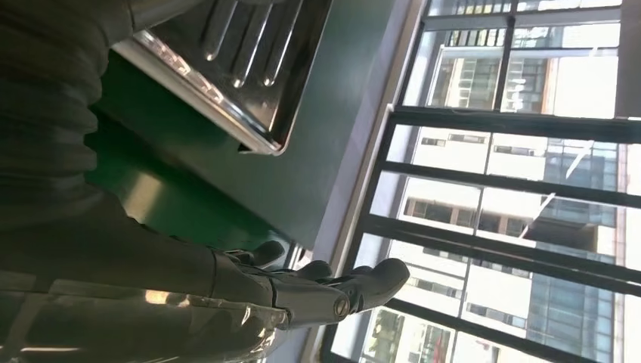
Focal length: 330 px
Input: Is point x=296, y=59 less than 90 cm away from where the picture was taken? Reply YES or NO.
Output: YES
